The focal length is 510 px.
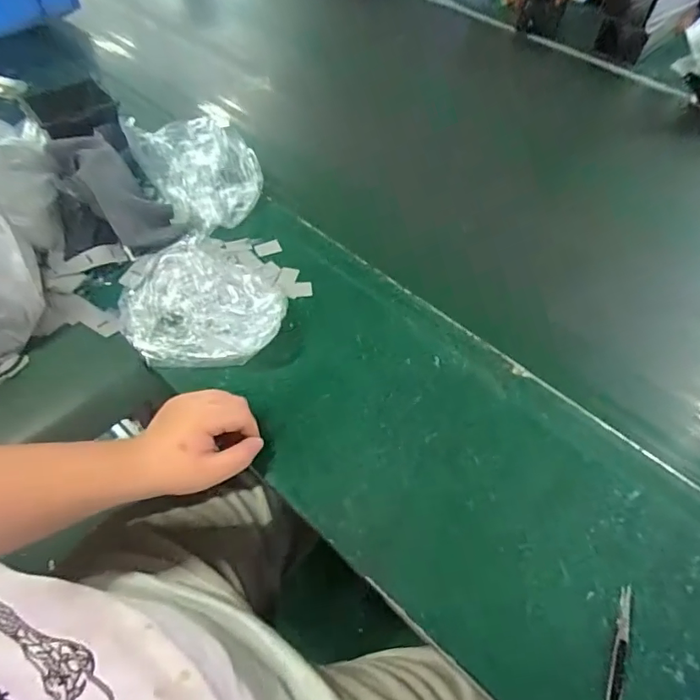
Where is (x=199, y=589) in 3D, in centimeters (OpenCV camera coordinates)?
(-15.9, 25.3, 53.6)

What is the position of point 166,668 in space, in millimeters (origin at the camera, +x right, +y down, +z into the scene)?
(-130, 226, 360)

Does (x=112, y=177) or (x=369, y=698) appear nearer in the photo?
(x=369, y=698)

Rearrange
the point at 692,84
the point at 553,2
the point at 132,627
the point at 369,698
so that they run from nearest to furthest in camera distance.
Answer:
the point at 132,627 → the point at 369,698 → the point at 692,84 → the point at 553,2

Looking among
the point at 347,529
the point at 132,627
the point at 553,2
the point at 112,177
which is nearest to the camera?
the point at 132,627

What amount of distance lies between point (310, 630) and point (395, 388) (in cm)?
41.0

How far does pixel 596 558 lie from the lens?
459 mm

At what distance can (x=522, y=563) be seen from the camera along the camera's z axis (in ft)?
1.495

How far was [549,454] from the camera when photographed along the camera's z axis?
0.519 m

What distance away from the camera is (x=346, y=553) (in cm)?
45.7

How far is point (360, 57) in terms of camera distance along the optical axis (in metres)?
1.466

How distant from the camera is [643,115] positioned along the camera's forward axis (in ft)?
3.481

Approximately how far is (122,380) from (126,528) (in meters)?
0.184

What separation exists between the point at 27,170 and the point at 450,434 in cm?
60.2

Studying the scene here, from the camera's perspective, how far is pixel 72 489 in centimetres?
44.3

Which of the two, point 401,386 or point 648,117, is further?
point 648,117

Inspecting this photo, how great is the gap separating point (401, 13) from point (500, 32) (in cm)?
33.9

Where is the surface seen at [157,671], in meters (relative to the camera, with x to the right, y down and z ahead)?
(-0.133, 0.222, 0.350)

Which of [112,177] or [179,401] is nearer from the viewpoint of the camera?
[179,401]

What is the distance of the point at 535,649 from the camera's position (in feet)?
1.365

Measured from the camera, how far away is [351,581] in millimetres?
778

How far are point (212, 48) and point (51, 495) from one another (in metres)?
0.992

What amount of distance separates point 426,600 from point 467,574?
4.3 centimetres
